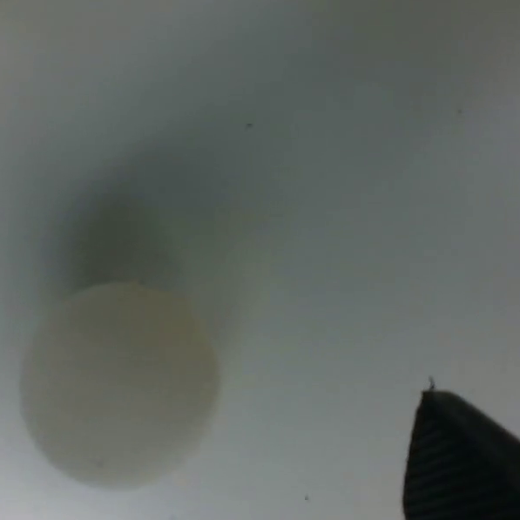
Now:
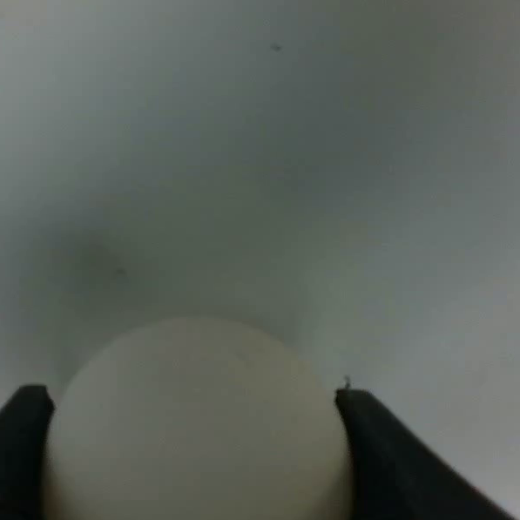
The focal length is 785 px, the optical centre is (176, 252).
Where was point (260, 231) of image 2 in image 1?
[250, 247]
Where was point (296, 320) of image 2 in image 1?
[276, 314]
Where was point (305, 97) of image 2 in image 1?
[283, 151]
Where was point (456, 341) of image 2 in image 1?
[395, 332]
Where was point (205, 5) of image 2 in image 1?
[212, 86]
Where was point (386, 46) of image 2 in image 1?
[341, 117]
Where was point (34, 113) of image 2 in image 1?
[89, 160]
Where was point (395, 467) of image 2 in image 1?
on the gripper
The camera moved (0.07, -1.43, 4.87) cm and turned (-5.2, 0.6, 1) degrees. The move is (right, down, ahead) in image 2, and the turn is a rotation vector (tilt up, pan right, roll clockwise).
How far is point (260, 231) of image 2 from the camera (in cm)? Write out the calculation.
Same point in image 1: (250, 247)
Lens distortion: small
Corrected for the turn = (250, 247) rotated by (5.2, -0.6, -1) degrees = (241, 174)
Parallax in y = 174 - 231 = -57 px
Pixels from centre = 174 - 252 = -78 px
Depth = (focal length * move down - pixels from centre * move ahead) / parallax = (785 * (-1.43) - (-78) * 4.87) / (-57) = (-1122.55 - (-379.86)) / (-57) = -742.69 / (-57) = 13.0 cm
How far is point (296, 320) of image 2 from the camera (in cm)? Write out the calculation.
Same point in image 1: (276, 314)
Lens distortion: small
Corrected for the turn = (276, 314) rotated by (5.2, -0.6, -1) degrees = (268, 241)
Parallax in y = 241 - 320 = -79 px
Pixels from centre = 241 - 252 = -11 px
Depth = (focal length * move down - pixels from centre * move ahead) / parallax = (785 * (-1.43) - (-11) * 4.87) / (-79) = (-1122.55 - (-53.57)) / (-79) = -1068.98 / (-79) = 13.5 cm
